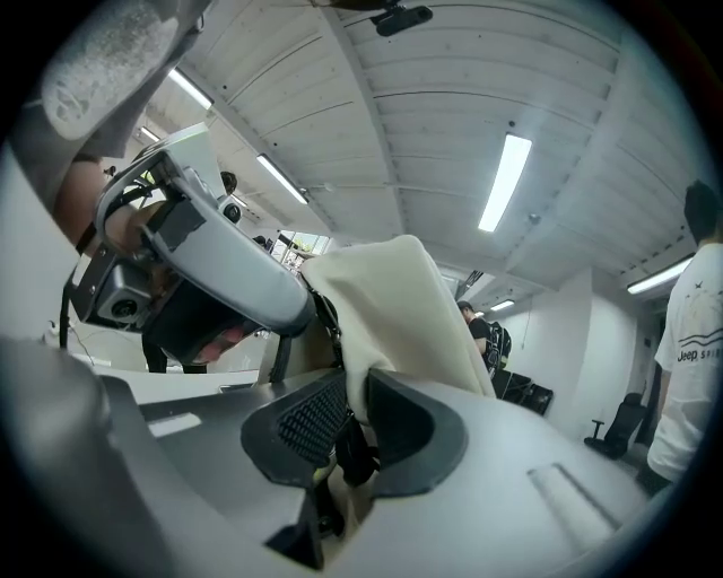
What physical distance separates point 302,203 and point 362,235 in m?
1.536

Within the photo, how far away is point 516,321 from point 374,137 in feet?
15.423

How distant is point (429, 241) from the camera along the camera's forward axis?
3.140 meters

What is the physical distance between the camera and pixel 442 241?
2.962 metres

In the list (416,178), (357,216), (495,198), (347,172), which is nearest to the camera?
(495,198)

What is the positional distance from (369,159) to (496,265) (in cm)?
278.7

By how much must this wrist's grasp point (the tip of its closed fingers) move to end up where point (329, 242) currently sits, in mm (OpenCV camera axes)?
(-842, -1322, 4523)

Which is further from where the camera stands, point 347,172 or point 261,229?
point 261,229

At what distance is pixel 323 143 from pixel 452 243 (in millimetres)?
2666

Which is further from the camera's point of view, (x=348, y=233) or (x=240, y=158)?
(x=348, y=233)

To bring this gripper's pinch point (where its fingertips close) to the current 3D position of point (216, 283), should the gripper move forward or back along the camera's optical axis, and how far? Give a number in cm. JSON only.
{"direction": "back", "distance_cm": 5.0}

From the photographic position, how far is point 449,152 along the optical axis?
4.479 feet

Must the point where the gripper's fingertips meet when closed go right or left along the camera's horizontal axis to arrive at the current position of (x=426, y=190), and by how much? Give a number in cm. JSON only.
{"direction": "right", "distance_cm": 78.3}

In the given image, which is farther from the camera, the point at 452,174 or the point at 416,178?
the point at 416,178

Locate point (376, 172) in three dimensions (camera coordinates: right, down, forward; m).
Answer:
(0.232, -1.568, 2.048)

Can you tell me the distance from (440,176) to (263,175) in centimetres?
319.1

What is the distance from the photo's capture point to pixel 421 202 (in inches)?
89.60

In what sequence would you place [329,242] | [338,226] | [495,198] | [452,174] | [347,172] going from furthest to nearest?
[329,242] → [338,226] → [347,172] → [452,174] → [495,198]

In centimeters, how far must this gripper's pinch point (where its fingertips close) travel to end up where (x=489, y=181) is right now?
231.1

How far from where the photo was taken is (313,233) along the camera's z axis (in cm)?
433.4

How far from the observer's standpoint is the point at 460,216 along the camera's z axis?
7.147ft

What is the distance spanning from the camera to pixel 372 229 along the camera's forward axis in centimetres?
357.7

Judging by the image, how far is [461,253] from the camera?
2.927 metres

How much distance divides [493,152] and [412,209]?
145.7 cm

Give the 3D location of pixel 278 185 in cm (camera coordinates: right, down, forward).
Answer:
(-167.8, -210.9, 302.2)

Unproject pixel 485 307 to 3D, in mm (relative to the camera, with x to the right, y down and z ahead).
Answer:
(3739, 603, 4386)

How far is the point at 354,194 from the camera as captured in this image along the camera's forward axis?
8.736 ft
